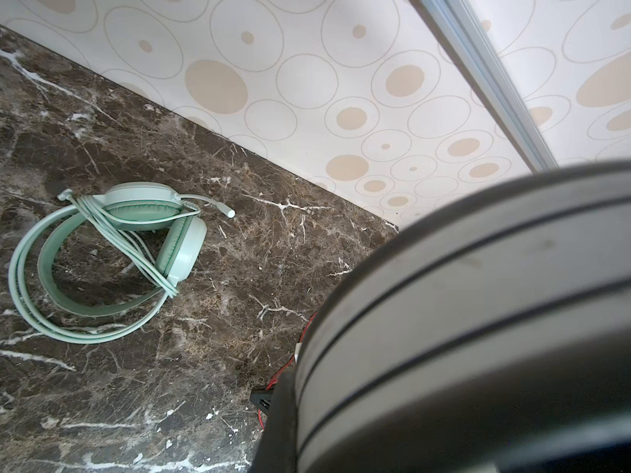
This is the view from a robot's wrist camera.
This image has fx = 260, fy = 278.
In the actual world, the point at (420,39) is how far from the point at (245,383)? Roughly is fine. approx. 0.58 metres
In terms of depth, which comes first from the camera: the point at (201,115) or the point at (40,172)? the point at (40,172)
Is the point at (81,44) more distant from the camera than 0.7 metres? no
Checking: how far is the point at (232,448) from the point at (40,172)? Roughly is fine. approx. 0.49 metres
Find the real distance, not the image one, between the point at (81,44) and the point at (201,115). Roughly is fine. approx. 0.19 metres
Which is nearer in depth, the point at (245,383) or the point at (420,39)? the point at (420,39)
